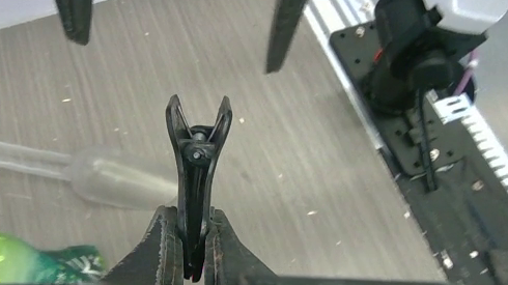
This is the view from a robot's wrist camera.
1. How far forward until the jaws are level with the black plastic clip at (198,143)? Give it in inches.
approx. 0.7 in
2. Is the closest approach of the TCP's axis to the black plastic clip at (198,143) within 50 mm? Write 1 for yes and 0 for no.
1
